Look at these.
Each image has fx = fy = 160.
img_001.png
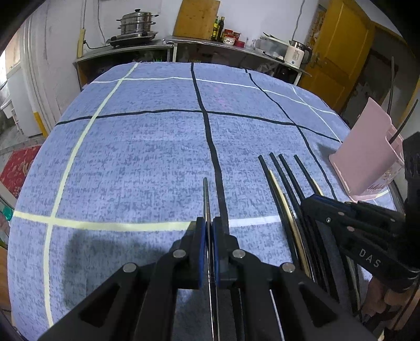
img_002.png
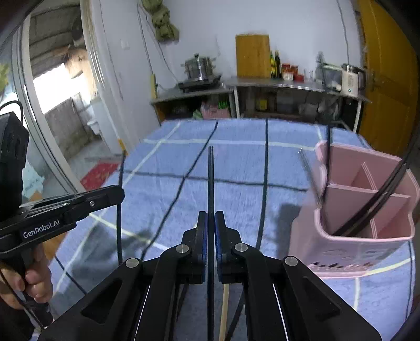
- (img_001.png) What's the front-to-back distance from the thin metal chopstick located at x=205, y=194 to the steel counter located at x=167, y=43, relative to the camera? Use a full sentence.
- The difference in camera distance, the steel counter located at x=167, y=43 minus the thin metal chopstick located at x=205, y=194, is 59.7 centimetres.
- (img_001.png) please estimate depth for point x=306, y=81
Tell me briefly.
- Measured from the camera, point x=306, y=81 is 108.5 centimetres away.
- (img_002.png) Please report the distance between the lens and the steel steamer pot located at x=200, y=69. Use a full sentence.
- The z-distance from the camera to the steel steamer pot located at x=200, y=69 is 110.9 centimetres.
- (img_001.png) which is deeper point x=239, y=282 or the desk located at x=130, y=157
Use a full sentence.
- Between point x=239, y=282 and the desk located at x=130, y=157, the greater distance from the camera belongs to the desk located at x=130, y=157.
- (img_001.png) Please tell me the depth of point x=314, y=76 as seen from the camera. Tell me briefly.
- The photo places point x=314, y=76 at a depth of 103.1 centimetres.
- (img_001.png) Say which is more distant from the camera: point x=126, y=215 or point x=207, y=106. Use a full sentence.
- Of point x=126, y=215 and point x=207, y=106, the more remote from the camera is point x=207, y=106.
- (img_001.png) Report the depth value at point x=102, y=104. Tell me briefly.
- The camera's distance to point x=102, y=104 comes out to 20.1 centimetres.
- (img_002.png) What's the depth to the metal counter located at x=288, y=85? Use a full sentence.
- In camera coordinates, the metal counter located at x=288, y=85 has a depth of 89.7 centimetres.
